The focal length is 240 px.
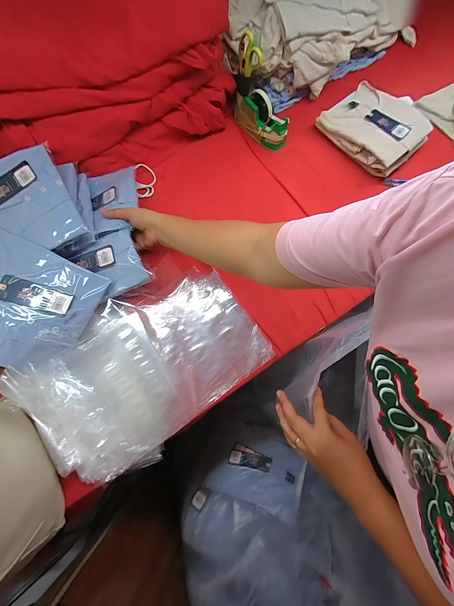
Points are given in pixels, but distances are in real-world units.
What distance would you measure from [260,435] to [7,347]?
2.429 feet

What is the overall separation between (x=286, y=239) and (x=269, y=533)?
67.4 centimetres

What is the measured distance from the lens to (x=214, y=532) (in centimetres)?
63.3

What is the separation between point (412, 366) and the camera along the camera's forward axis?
0.785ft

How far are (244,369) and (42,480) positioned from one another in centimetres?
37.8

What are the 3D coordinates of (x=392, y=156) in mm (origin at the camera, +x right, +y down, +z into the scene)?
(431, -384, 597)

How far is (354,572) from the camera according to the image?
0.62 metres

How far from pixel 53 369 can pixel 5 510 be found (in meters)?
0.19

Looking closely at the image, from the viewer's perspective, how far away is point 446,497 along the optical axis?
220mm

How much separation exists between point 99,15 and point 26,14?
0.12 metres

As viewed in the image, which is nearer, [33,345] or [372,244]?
[372,244]

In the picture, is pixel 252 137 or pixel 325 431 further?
pixel 252 137

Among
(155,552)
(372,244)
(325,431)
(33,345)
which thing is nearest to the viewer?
(372,244)

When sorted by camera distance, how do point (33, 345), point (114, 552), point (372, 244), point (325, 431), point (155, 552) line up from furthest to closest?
1. point (155, 552)
2. point (114, 552)
3. point (33, 345)
4. point (325, 431)
5. point (372, 244)

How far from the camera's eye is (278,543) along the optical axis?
22.83 inches

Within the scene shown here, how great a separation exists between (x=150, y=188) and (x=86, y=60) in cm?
25.1

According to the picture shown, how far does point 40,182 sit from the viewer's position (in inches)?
18.56

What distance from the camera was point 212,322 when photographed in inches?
21.31

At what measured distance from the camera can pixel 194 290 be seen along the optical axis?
552mm

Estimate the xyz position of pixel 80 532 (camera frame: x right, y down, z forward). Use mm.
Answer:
(-308, 480, 538)

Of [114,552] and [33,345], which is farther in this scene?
[114,552]

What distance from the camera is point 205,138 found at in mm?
659

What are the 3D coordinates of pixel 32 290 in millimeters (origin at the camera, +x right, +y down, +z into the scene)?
(-351, -25, 444)
